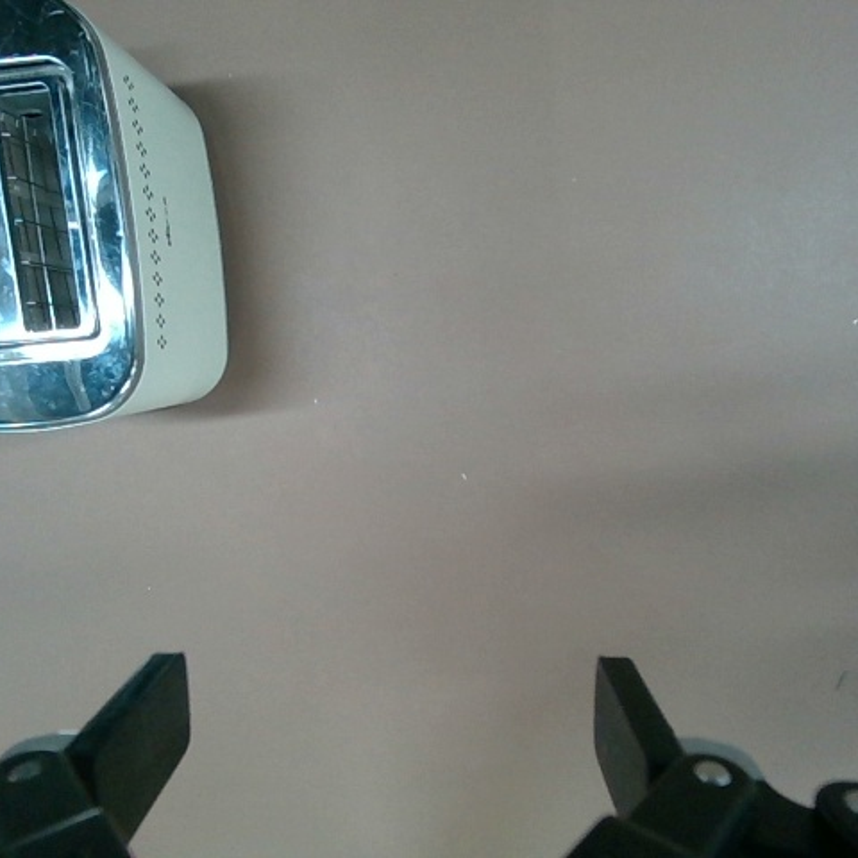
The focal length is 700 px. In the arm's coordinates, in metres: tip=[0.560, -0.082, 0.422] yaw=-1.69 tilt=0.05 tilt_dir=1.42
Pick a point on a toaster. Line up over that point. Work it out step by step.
Toaster: pixel (38, 174)
Where the gripper would land: (448, 466)
Gap right in the image ≈ -0.245 m
Gap up in the image ≈ 0.205 m
Image right, in the arm's axes = (cos(yaw), sin(yaw)) = (cos(-1.69), sin(-1.69)) = (-0.119, -0.993)
Image up, in the arm's axes = (-sin(yaw), cos(yaw)) = (0.993, -0.119)
Move = gap right · image right + gap up · image up = -0.245 · (-0.119, -0.993) + 0.205 · (0.993, -0.119) = (0.233, 0.219) m
New position = tip + move = (0.560, -0.082) + (0.233, 0.219) = (0.793, 0.137) m
Length of the move = √(0.233² + 0.219²) = 0.320 m
Lined up already (within 0.02 m)? 0.320 ≥ 0.02, so no
